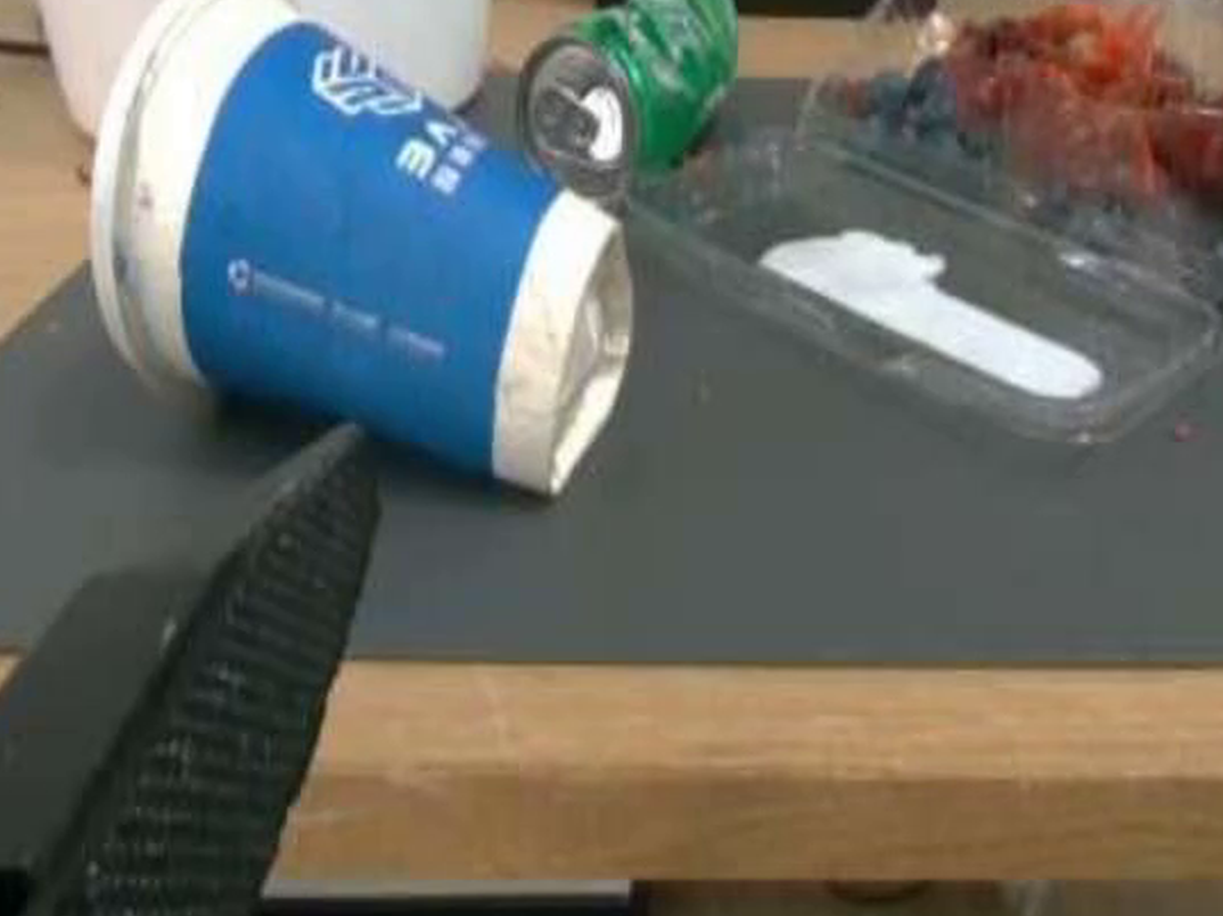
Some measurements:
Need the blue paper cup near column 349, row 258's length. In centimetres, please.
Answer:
About 13.4 centimeters.
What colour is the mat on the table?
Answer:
The mat is dark grey.
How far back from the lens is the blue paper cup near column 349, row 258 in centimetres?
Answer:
About 26.4 centimeters.
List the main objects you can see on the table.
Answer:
Paper cup, drink can, clear plastic container, mat
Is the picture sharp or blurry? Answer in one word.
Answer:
Blurry
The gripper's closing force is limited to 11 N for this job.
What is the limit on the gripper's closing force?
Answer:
The closing force is limited to 11 N.
